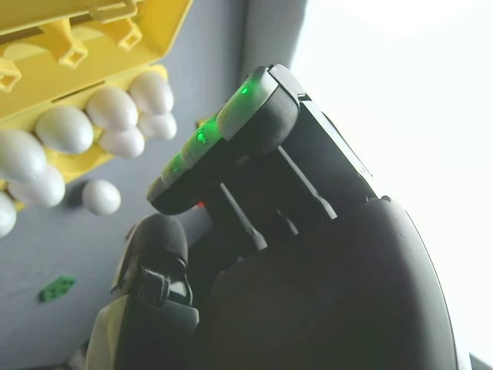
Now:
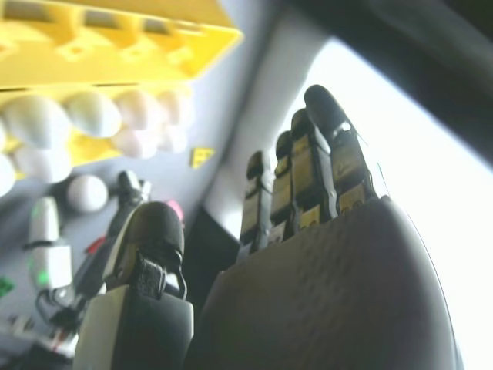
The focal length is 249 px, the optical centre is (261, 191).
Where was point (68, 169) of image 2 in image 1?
[63, 189]
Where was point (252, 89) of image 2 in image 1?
[245, 38]
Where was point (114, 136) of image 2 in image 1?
[100, 140]
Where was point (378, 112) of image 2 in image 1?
[401, 36]
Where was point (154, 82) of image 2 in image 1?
[118, 73]
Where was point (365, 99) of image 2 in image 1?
[381, 21]
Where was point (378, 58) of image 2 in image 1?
out of view
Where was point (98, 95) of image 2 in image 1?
[61, 109]
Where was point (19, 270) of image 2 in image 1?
[73, 267]
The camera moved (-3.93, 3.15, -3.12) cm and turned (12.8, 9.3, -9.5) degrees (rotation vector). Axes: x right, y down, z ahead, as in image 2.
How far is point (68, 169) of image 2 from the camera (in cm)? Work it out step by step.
In image 1: (63, 189)
Lens distortion: small
Without the rotation = (63, 189) rotated by (-12.8, -9.3, 9.5) degrees = (-17, 207)
Disparity in x = -17 - 68 = -85 px
Pixels from centre = -17 - 261 = -278 px
Depth = (focal length * move right - pixels from centre * move ahead) / disparity = (249 * (-3.93) - (-278) * (-3.12)) / (-85) = (-978.57 - 867.36) / (-85) = -1845.93 / (-85) = 21.7 cm
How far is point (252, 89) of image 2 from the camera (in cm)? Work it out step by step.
In image 1: (245, 38)
Lens distortion: small
Without the rotation = (245, 38) rotated by (-12.8, -9.3, 9.5) degrees = (227, 101)
Disparity in x = 227 - 252 = -25 px
Pixels from centre = 227 - 261 = -34 px
Depth = (focal length * move right - pixels from centre * move ahead) / disparity = (249 * (-3.93) - (-34) * (-3.12)) / (-25) = (-978.57 - 106.08) / (-25) = -1084.65 / (-25) = 43.4 cm
